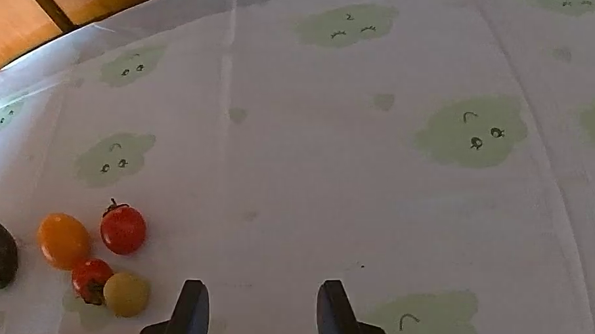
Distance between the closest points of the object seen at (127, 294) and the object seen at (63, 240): 3.5 cm
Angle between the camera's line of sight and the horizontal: 57 deg
